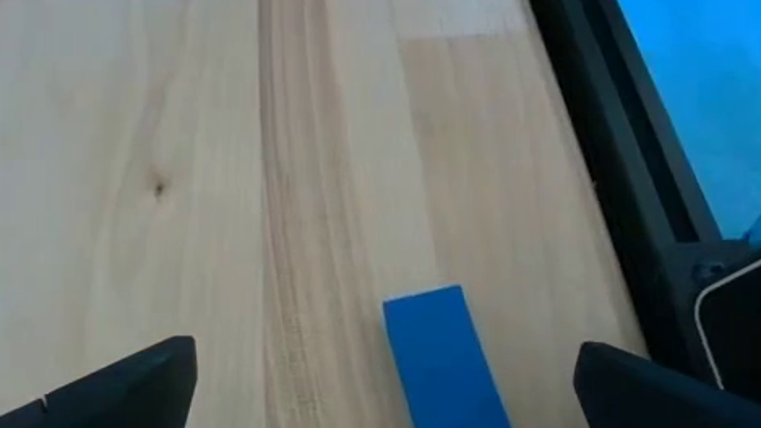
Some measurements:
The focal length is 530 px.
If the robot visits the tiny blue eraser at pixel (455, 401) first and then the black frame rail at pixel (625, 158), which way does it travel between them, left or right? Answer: Right.
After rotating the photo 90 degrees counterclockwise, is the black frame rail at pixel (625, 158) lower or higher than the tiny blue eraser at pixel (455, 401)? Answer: Higher.
